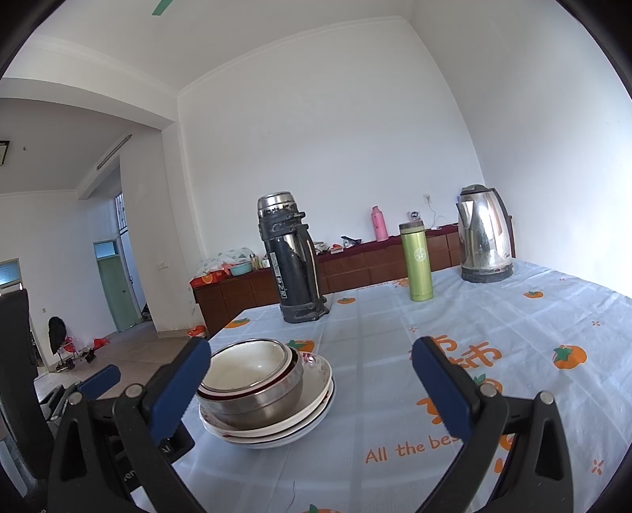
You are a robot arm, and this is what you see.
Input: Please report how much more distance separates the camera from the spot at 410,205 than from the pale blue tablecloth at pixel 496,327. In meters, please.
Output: Around 2.16 metres, I think.
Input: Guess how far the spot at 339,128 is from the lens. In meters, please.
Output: Maybe 2.49 metres.
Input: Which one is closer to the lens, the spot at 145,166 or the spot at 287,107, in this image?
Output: That would be the spot at 287,107.
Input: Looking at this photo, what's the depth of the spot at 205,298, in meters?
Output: Around 2.59 metres.
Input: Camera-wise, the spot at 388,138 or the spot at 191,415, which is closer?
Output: The nearer one is the spot at 191,415.
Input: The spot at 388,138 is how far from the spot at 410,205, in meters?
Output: My estimate is 0.79 metres.
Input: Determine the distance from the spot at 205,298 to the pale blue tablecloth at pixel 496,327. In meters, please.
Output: 2.79 metres
